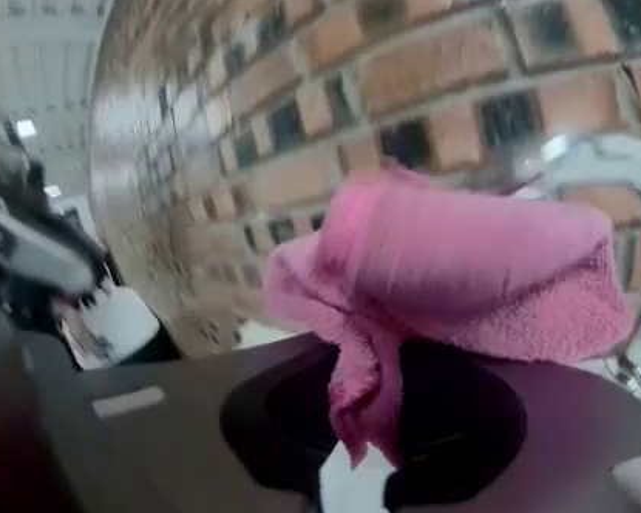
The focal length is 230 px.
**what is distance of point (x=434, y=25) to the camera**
The depth is 3.9in.

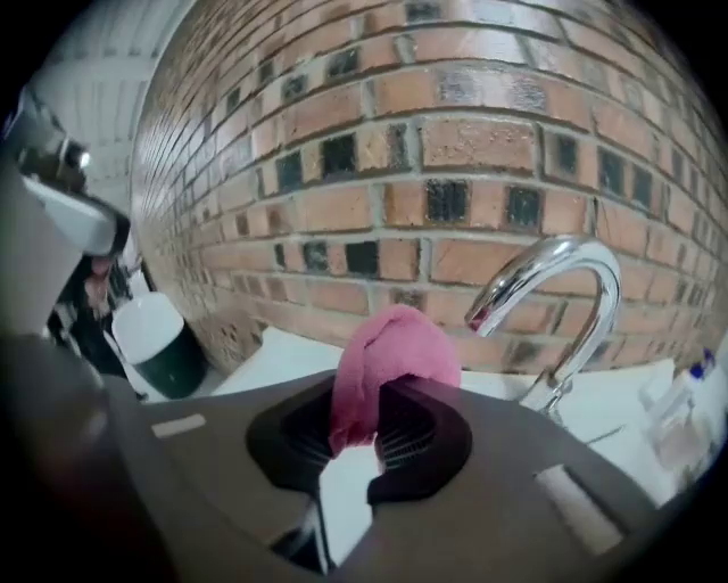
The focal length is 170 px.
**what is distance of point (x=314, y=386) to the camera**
The depth is 3.1in.

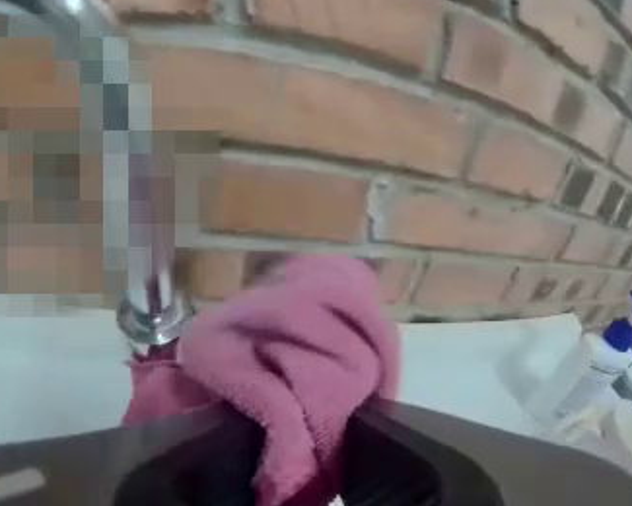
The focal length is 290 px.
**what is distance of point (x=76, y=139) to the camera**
The depth is 5.5in.

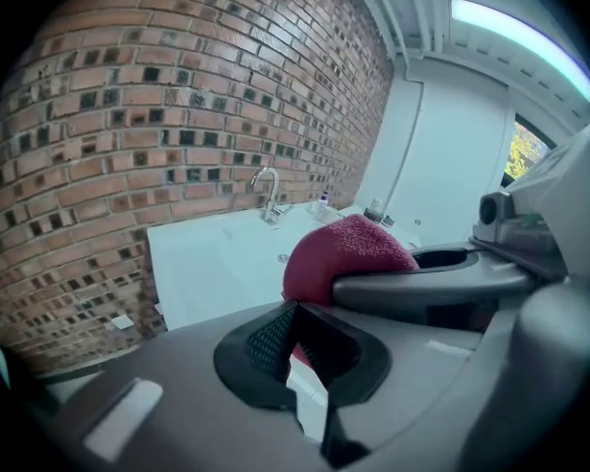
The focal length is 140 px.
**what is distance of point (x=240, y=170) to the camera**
The depth is 20.7in.

